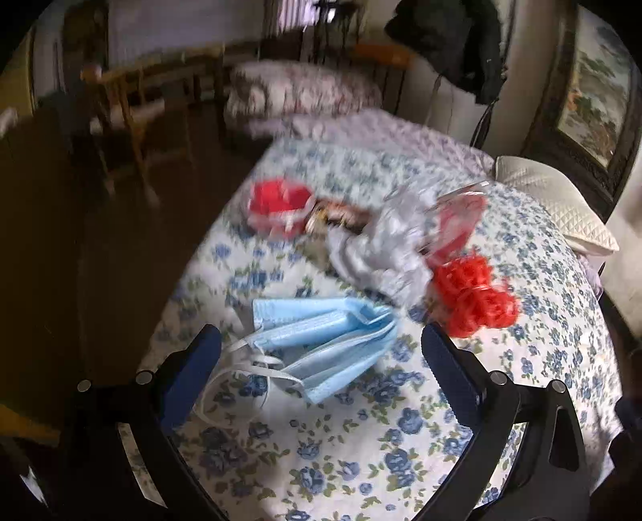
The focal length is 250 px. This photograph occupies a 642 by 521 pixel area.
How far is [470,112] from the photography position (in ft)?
3.505

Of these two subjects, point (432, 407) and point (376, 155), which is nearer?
point (432, 407)

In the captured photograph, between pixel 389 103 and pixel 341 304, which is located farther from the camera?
pixel 389 103

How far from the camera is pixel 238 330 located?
0.452ft

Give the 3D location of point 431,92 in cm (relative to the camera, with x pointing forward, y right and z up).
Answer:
(120.4, 69.3, 103.8)

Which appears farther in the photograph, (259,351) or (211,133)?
(211,133)

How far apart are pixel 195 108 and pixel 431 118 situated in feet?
7.984

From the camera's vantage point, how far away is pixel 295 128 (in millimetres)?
876

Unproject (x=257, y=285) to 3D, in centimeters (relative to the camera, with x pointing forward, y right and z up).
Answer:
(16.1, -4.4, -2.0)

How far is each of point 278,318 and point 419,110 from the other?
1701mm

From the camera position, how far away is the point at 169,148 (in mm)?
1280

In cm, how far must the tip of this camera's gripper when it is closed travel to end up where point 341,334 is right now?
1.7

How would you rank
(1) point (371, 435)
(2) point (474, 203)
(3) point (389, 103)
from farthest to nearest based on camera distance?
1. (3) point (389, 103)
2. (2) point (474, 203)
3. (1) point (371, 435)

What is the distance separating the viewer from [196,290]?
15.2 cm

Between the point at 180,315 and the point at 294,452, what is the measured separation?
108 millimetres

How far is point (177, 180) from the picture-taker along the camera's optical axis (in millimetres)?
1128

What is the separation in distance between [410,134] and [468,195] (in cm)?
108.4

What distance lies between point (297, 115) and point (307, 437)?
1.149 m

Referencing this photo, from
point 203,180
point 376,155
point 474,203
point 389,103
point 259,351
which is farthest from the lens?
point 389,103

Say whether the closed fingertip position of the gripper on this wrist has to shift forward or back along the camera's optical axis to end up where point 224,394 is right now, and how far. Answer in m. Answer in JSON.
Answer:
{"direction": "back", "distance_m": 0.021}

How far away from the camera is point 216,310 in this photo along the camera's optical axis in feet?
0.473

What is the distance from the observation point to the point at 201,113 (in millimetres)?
2005

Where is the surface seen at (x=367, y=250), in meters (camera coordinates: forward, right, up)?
(0.153, 0.029, 0.004)

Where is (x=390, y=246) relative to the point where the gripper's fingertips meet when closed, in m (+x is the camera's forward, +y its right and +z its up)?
(0.017, 0.042, 0.041)

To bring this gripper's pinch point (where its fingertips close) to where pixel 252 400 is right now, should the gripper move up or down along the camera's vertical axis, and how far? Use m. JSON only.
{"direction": "down", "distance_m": 0.041}

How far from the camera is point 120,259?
29.64 inches

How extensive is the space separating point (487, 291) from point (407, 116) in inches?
67.14
